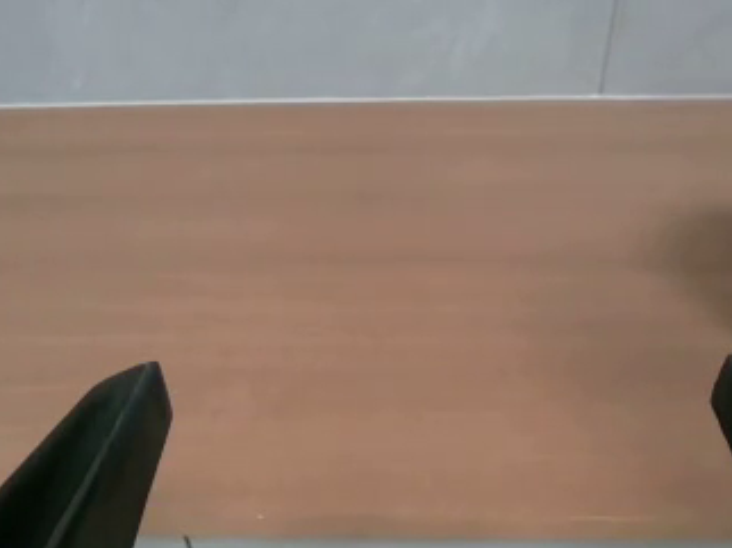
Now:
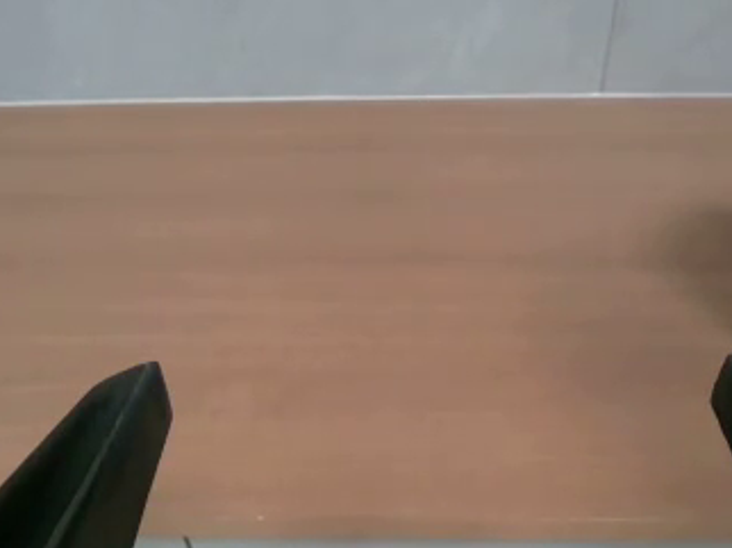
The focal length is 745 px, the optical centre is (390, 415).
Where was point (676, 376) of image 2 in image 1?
[675, 376]
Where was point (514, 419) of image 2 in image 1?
[514, 419]
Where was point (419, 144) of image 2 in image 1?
[419, 145]
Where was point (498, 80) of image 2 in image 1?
[498, 82]
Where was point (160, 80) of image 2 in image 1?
[160, 82]
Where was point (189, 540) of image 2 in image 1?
[189, 539]
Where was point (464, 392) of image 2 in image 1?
[464, 392]
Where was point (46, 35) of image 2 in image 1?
[47, 37]
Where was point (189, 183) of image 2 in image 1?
[190, 184]
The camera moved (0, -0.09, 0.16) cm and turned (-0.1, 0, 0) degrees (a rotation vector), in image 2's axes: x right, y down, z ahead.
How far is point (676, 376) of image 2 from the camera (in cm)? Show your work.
Same point in image 1: (675, 376)
Lens distortion: small
With the camera's turn undone = (675, 376) rotated by (0.1, 0, 0) degrees = (675, 375)
Parallax in x = 675 - 676 = -1 px, too small to triangulate
Depth ≈ 48.7 cm
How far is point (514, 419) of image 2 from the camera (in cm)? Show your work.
Same point in image 1: (514, 419)
Lens distortion: small
With the camera's turn undone = (514, 419) rotated by (0.1, 0, 0) degrees = (514, 418)
Parallax in y = 418 - 419 = -1 px, too small to triangulate
Depth ≈ 46.4 cm
